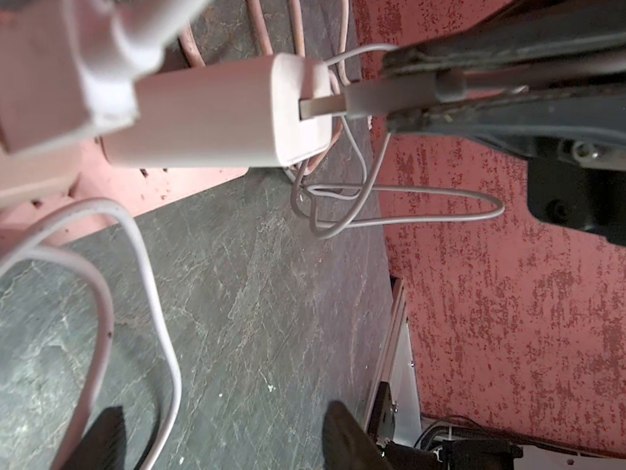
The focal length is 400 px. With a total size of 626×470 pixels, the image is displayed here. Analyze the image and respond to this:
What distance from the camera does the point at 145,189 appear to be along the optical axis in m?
0.130

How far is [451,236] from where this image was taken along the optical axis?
0.695 metres

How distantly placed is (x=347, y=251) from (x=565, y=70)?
0.367 m

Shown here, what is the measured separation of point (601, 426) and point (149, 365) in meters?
0.798

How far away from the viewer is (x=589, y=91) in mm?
93

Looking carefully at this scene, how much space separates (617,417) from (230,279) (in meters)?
0.739

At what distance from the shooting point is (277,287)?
29.3 cm

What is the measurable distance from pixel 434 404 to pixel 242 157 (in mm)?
836

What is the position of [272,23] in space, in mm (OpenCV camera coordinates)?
(-31, -150, 292)

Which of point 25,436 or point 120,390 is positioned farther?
point 120,390

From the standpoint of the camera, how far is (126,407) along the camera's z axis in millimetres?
157

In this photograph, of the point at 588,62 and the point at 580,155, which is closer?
the point at 588,62

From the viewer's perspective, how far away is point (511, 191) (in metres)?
0.641

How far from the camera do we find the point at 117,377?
15.3 centimetres

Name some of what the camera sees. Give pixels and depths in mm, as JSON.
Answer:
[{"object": "USB plug", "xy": [372, 98], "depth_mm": 98}]

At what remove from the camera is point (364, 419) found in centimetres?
49.7

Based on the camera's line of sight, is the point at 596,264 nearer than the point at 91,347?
No

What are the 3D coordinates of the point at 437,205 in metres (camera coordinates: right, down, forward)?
(0.183, -0.046, 0.679)
